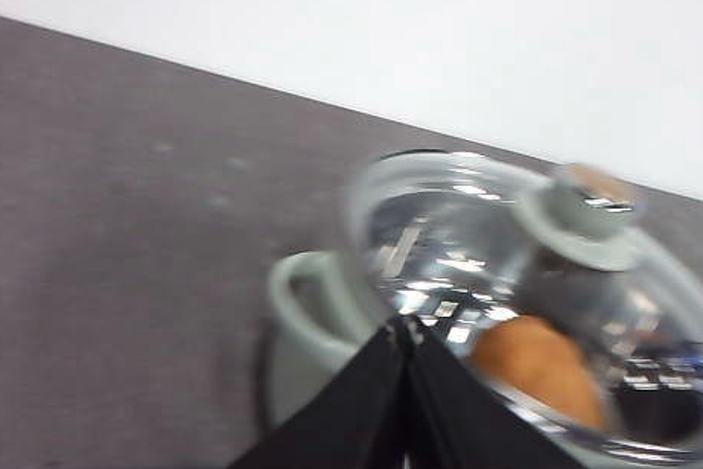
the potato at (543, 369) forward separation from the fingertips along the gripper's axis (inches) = 8
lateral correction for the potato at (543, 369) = right
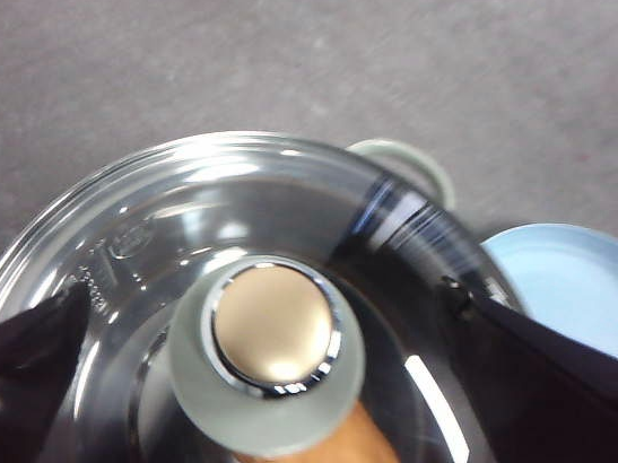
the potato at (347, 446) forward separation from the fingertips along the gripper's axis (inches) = 3
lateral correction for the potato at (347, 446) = right
